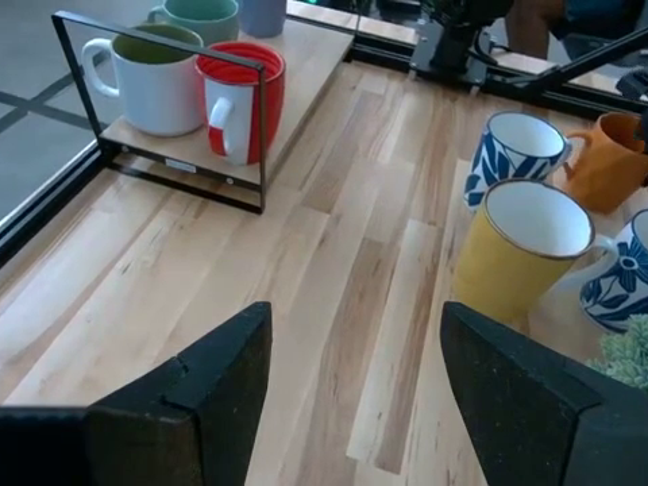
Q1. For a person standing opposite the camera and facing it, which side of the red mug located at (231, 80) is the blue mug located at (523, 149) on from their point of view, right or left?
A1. left

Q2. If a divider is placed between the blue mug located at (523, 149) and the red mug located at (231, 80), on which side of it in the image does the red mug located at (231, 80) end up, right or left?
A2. left

